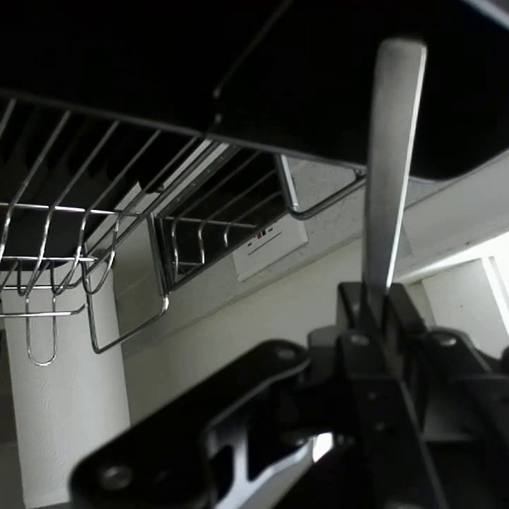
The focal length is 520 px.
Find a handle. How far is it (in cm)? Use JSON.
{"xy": [392, 133], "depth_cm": 13.2}
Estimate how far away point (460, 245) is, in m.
0.405
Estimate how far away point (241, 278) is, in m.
0.637
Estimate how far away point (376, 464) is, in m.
0.077
